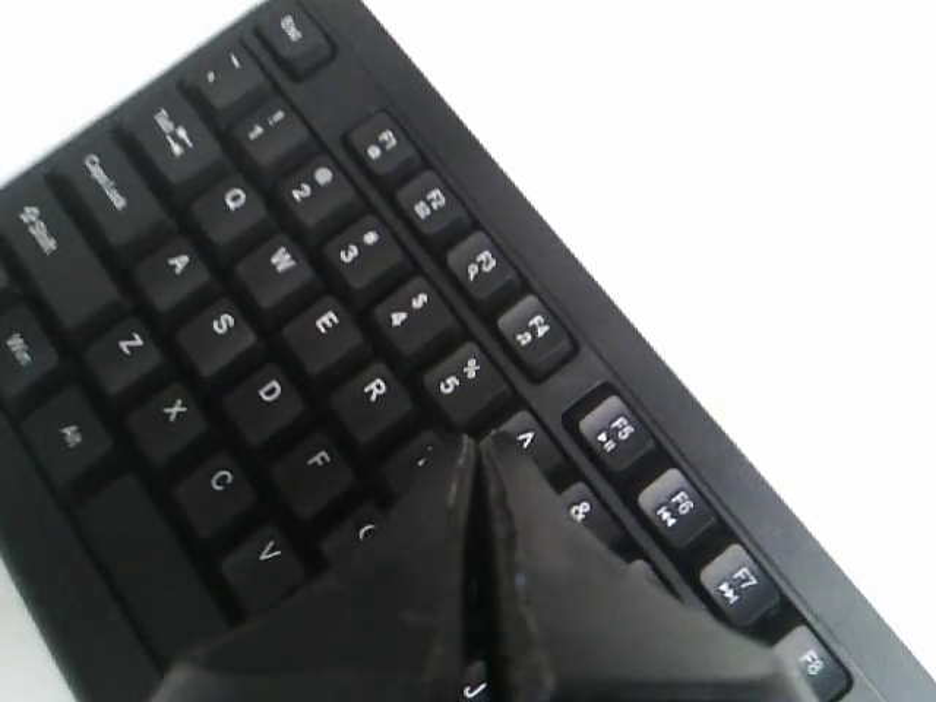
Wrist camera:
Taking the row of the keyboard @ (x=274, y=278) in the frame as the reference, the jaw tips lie below it.
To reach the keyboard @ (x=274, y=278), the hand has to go left.
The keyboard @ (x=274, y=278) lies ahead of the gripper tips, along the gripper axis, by 60 mm.
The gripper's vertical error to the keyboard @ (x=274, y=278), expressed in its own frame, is 24 mm up.
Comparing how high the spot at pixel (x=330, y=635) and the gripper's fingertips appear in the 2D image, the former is lower.
